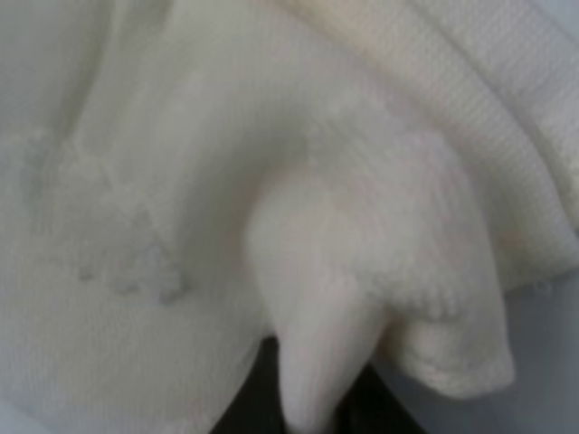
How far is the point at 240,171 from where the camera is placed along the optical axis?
10.1 cm

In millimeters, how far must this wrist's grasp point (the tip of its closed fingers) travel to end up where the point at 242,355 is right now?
16

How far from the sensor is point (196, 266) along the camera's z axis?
4.32 inches

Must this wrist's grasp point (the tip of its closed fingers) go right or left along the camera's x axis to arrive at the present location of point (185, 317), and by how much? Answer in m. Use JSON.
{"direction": "left", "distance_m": 0.026}

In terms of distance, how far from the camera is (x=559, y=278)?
0.098 m

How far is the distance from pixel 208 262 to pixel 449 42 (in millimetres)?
60

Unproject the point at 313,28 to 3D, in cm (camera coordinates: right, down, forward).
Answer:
(0.4, -3.3, 9.5)

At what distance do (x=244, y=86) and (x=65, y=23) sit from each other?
0.039m

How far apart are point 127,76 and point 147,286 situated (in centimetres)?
4.2

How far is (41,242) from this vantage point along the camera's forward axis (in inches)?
4.42

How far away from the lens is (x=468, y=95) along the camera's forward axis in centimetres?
9.1

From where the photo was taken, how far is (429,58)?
0.091 metres

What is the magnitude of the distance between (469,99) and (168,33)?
0.182 feet

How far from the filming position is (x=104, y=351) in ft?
0.370

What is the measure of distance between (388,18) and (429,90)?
0.046 feet

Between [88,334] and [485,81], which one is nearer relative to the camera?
[485,81]

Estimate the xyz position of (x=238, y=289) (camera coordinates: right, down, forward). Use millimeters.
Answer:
(-10, 14, 110)

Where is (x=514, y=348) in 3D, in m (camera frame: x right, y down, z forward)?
(0.043, 0.024, 0.104)

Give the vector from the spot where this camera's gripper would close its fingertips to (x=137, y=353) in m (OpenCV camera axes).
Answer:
(-0.036, -0.003, -0.007)

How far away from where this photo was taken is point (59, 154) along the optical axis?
11.0 centimetres

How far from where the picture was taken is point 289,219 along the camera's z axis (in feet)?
0.320

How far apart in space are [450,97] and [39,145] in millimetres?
79
